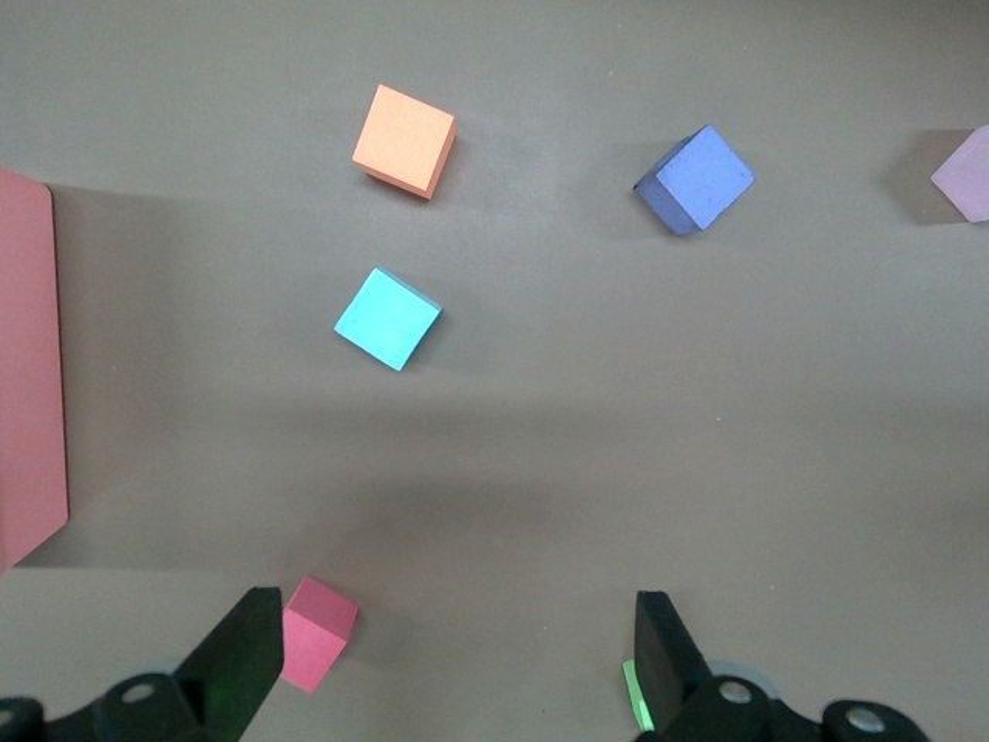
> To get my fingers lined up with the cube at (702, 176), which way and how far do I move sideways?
Right: 16.9 centimetres
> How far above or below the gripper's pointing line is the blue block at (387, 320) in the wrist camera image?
Up: 8.0 centimetres
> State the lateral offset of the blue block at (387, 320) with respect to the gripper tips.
Left: 7.9 centimetres
